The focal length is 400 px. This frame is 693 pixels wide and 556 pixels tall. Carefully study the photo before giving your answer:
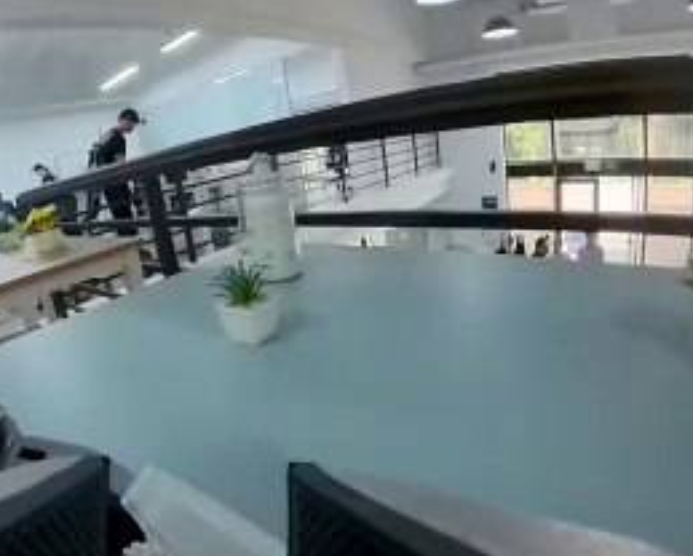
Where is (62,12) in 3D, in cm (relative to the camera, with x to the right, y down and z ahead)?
(-183.9, -194.3, 205.7)

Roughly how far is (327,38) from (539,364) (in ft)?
16.791

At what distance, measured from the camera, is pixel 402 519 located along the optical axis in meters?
0.080

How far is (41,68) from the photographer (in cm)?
411.1

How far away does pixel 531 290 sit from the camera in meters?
0.514

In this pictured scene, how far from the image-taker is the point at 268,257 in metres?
0.611

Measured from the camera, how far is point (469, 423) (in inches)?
11.72

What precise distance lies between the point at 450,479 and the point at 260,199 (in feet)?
1.536

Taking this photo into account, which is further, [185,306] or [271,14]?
[271,14]

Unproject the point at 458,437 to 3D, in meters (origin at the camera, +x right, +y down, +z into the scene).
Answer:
(0.081, 0.108, 0.285)

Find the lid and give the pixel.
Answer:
(210, 535)

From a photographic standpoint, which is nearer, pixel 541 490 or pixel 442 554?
pixel 442 554

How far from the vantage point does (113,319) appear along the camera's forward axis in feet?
1.702

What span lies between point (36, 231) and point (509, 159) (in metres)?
6.568

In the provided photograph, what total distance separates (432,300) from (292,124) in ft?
1.777

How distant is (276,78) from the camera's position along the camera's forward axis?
5.125 meters

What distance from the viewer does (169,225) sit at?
1.305 m

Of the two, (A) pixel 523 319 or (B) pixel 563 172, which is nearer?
(A) pixel 523 319
